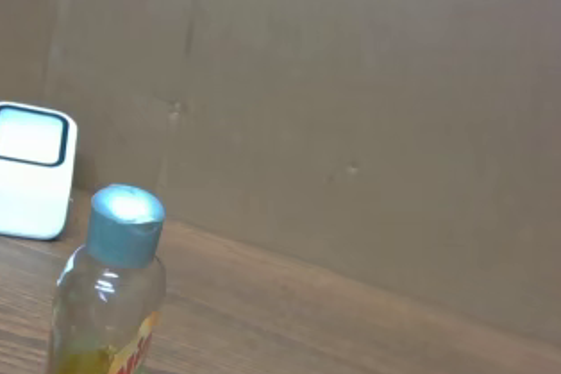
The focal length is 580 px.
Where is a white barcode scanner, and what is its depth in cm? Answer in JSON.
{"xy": [20, 165], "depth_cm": 51.0}
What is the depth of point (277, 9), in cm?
55.3
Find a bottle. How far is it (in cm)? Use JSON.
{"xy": [111, 281], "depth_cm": 23.9}
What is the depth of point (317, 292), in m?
0.577
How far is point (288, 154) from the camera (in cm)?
60.2
